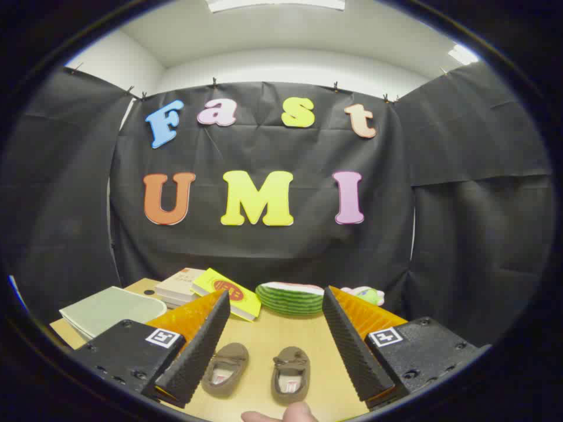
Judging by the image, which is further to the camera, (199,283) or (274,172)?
(274,172)

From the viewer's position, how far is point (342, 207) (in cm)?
89.5

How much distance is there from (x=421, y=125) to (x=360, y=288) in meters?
1.01

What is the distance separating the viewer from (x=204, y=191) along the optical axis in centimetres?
87.5

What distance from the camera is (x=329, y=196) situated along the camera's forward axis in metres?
0.90

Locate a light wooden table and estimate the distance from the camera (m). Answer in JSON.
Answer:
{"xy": [270, 333], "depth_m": 0.480}

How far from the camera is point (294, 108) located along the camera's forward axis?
919 mm

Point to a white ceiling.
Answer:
(270, 29)

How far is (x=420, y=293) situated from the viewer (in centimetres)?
75.3

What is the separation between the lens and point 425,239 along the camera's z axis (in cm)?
79.3

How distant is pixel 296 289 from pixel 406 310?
0.80 m

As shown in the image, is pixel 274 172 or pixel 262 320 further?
pixel 274 172

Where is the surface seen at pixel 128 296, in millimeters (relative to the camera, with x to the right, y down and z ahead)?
(-431, 272, 356)

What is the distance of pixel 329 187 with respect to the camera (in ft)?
2.95

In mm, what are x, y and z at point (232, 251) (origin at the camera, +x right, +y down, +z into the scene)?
(-229, 214, 860)

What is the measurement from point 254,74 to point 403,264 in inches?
62.86

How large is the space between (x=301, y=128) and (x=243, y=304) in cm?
95.1

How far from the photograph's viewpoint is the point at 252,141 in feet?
2.95
